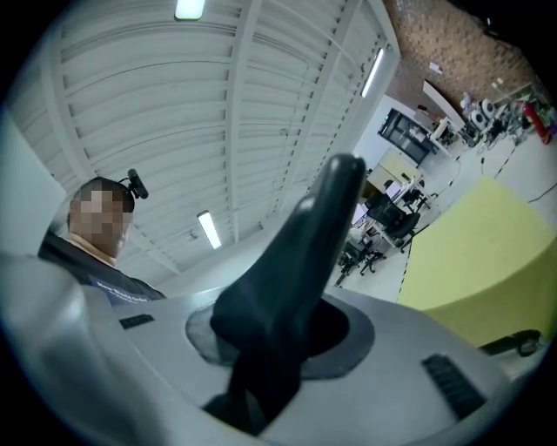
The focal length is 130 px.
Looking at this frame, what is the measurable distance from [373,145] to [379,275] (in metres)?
8.095

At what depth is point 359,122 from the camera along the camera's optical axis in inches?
112.56

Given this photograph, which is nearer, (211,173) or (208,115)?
(208,115)

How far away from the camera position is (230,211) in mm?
2660

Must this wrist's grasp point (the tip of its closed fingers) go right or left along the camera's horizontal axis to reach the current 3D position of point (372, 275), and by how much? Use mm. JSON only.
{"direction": "right", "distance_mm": 1853}

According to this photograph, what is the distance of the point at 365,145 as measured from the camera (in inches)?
260.56

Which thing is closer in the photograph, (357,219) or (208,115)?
(208,115)

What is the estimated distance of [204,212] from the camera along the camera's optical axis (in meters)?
1.782

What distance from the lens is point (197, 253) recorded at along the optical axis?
307.6 centimetres

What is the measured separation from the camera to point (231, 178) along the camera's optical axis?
1.922 m

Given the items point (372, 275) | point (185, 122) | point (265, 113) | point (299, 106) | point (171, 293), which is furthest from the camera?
point (171, 293)

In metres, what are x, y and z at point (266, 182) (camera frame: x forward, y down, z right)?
(2.924, -0.847, -0.305)

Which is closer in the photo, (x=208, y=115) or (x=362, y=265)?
(x=208, y=115)

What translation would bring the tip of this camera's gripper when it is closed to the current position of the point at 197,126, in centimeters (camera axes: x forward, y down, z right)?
(110.9, -115.4, -96.7)

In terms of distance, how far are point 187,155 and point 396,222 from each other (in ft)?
11.081

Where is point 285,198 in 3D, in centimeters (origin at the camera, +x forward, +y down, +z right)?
(367.4, -60.6, 16.4)

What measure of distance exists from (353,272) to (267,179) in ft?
10.815

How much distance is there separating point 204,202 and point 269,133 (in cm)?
163.3

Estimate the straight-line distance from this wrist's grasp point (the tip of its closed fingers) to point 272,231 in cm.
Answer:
402.1

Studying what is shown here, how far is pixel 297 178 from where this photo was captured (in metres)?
3.642

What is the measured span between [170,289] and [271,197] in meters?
3.635

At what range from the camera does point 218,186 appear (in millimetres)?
2127

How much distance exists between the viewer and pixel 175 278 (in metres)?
2.706

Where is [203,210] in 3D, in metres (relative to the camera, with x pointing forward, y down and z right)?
(2.252, -0.172, -1.439)

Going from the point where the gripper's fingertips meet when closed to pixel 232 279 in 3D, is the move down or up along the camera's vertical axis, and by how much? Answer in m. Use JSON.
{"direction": "down", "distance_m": 1.453}

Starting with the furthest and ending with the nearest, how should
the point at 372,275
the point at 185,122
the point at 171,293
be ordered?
the point at 171,293 > the point at 372,275 > the point at 185,122

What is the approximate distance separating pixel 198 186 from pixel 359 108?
4337mm
